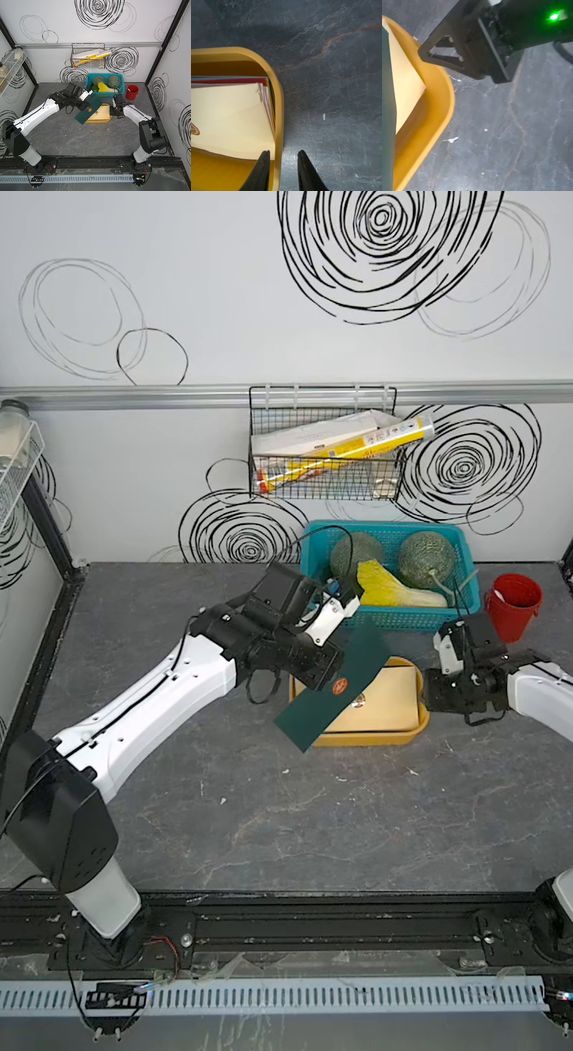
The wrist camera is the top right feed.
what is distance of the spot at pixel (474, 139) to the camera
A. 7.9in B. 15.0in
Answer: B
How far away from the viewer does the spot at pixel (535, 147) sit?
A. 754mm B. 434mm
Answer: B
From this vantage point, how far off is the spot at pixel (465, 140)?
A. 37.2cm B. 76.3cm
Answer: A
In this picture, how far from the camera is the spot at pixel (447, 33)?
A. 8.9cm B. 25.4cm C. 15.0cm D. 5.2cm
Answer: B
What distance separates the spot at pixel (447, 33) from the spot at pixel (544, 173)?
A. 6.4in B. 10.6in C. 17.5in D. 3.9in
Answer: B
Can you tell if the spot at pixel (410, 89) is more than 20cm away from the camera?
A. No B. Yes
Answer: B
